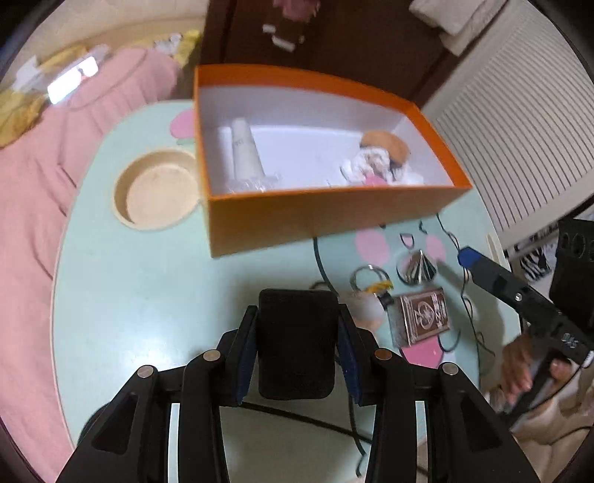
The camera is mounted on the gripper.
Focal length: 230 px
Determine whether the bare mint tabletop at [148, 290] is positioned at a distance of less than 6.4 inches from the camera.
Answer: Yes
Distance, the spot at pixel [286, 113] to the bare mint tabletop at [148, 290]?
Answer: ~7.3 inches
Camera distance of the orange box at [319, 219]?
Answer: ~5.5 inches
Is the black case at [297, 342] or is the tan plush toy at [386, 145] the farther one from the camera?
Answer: The tan plush toy
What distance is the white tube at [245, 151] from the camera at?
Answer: ~6.4 inches
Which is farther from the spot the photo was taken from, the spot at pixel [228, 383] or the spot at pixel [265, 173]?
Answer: The spot at pixel [265, 173]
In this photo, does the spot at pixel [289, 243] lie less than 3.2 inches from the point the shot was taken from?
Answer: No
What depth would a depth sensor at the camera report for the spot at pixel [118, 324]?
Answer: ~4.2 inches
